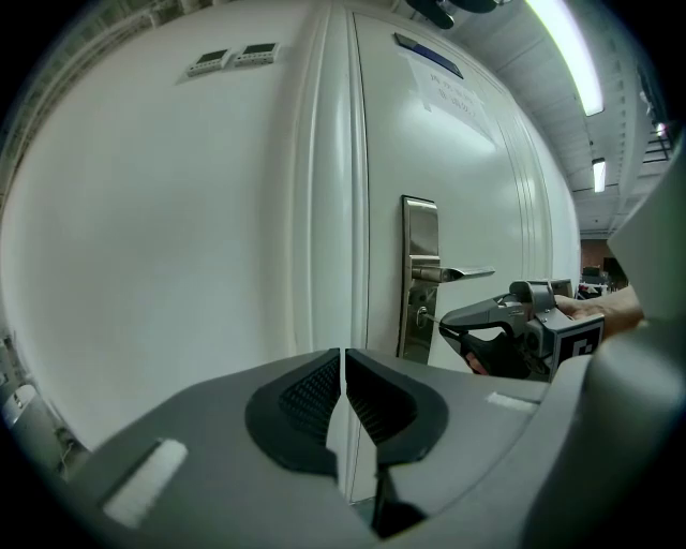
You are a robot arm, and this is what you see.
Of point (264, 225) and point (367, 313), the shallower in depth is point (264, 225).
The distance between the lens and point (215, 291) is 18.2 cm.
The distance separating point (389, 311) and point (264, 225) is roughly 22.4 cm.
